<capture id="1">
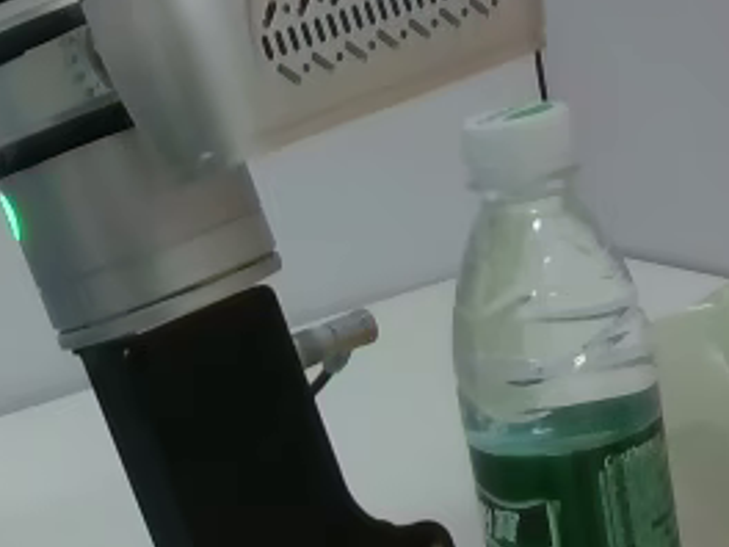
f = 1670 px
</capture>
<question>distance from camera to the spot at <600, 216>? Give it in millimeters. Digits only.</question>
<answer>1055</answer>
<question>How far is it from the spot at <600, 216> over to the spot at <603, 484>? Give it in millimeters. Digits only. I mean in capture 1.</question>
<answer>567</answer>
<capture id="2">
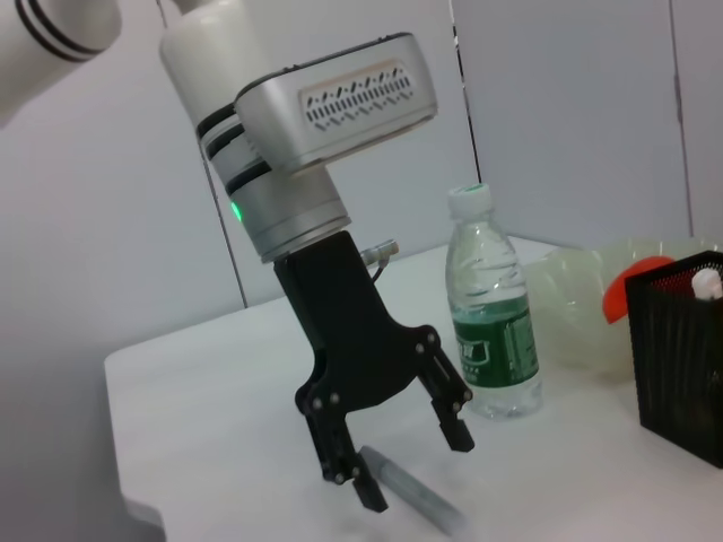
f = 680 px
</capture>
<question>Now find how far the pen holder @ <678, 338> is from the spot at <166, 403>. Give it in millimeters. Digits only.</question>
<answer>495</answer>
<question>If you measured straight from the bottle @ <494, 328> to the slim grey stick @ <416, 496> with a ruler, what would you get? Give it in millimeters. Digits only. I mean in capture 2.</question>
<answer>138</answer>
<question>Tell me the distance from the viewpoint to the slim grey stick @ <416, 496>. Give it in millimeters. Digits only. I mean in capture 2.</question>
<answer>447</answer>
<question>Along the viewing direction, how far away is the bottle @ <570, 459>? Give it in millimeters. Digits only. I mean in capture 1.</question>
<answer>499</answer>
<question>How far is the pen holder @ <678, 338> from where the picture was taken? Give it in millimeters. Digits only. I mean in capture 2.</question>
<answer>424</answer>
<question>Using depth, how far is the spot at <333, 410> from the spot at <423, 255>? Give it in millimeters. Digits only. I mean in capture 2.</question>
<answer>690</answer>
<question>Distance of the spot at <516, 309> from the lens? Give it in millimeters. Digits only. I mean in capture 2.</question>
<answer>512</answer>
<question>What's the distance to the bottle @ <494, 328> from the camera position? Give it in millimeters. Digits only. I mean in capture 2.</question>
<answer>512</answer>
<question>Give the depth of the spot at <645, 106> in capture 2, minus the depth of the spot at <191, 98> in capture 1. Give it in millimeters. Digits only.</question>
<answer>384</answer>
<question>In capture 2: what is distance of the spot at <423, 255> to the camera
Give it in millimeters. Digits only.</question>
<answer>1048</answer>
